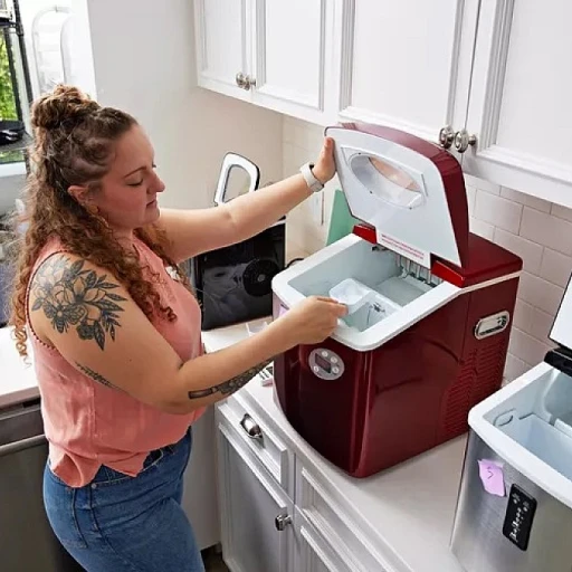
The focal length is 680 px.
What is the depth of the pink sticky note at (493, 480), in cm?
94.9
